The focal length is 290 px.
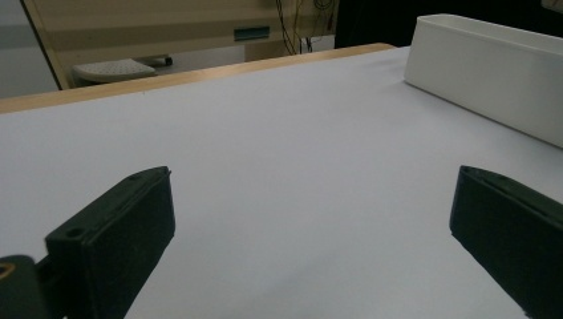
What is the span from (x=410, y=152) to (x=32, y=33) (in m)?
1.383

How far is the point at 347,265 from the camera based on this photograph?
0.632 feet

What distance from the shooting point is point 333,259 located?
19.5 centimetres

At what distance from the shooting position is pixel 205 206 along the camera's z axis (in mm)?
226

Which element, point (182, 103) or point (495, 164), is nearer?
point (495, 164)

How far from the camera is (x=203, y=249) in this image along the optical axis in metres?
0.196

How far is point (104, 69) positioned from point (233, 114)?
170.9cm

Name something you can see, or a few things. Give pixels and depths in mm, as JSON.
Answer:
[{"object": "long white bin", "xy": [485, 73], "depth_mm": 360}]

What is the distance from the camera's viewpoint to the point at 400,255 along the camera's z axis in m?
0.201

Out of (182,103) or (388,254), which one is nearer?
(388,254)

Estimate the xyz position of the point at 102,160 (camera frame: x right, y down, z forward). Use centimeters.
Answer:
(-16.5, 0.0, 26.4)

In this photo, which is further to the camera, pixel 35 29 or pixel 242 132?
pixel 35 29

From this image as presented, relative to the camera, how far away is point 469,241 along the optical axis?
80 millimetres

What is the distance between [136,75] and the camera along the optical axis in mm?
1674

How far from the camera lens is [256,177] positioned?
0.258m

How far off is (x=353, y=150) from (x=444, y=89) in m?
0.212

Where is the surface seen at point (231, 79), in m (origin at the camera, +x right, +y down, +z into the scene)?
(-0.075, -0.121, 0.431)

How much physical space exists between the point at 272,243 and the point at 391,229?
3.60 inches
